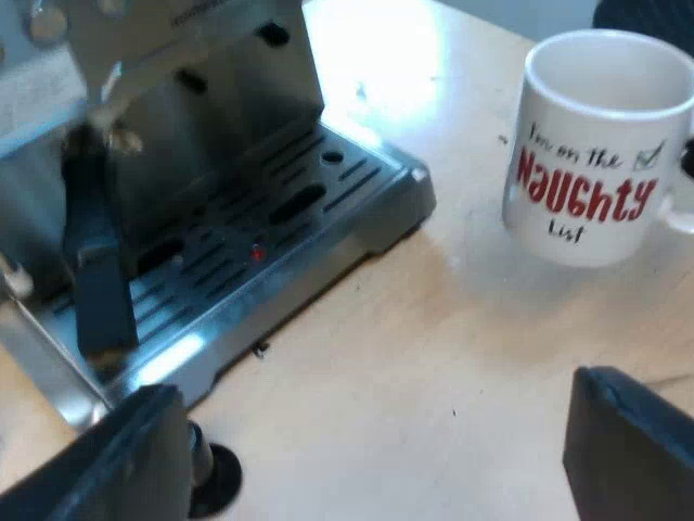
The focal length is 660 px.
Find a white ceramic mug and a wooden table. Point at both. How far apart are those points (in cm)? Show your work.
White ceramic mug: pixel (591, 152), depth: about 30.3 cm
Wooden table: pixel (434, 358), depth: about 47.5 cm
Gap across the image: about 12.7 cm
Depth gap = 47.5 - 30.3 = 17.2 cm
Distance = sqrt(gap across the image^2 + depth gap^2) = sqrt(12.7^2 + 17.2^2) = 21.4 cm
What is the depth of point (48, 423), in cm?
45.2
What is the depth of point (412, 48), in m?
0.737
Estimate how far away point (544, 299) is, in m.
0.506
